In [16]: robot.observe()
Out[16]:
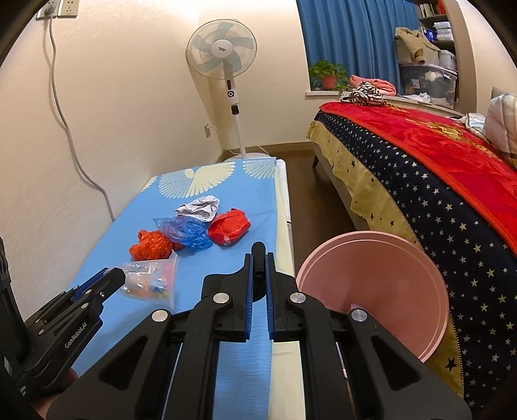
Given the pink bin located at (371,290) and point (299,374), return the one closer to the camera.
Point (299,374).
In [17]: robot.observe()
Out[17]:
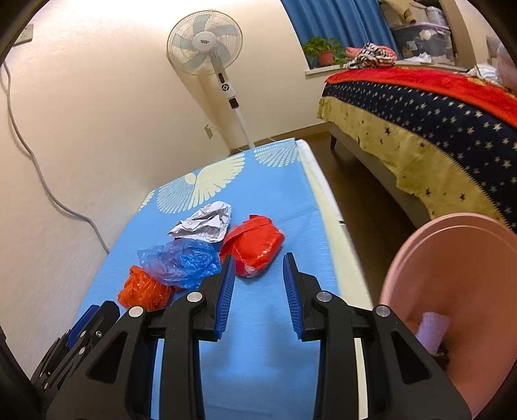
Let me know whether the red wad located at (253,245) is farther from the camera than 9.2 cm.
Yep.
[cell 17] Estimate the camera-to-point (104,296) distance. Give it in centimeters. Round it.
About 25 cm.
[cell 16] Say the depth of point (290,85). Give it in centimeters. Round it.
About 130 cm.
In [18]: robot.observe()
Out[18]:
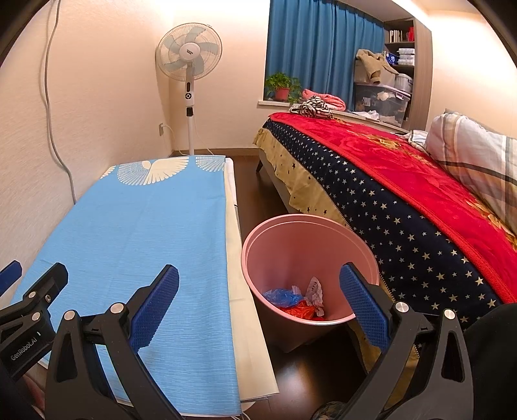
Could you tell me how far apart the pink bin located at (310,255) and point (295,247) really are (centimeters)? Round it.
About 4 cm.
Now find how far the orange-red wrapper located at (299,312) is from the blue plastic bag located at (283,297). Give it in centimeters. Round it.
About 5 cm.
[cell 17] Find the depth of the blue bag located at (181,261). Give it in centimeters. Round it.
About 20 cm.
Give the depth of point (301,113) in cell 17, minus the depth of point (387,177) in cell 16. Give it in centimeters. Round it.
98 cm.
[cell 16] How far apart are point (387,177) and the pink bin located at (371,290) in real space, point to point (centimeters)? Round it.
About 25 cm.
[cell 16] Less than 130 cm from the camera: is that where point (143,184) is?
Yep.
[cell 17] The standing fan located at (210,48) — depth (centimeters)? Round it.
About 80 cm.
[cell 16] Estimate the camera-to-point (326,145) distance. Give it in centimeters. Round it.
About 88 cm.
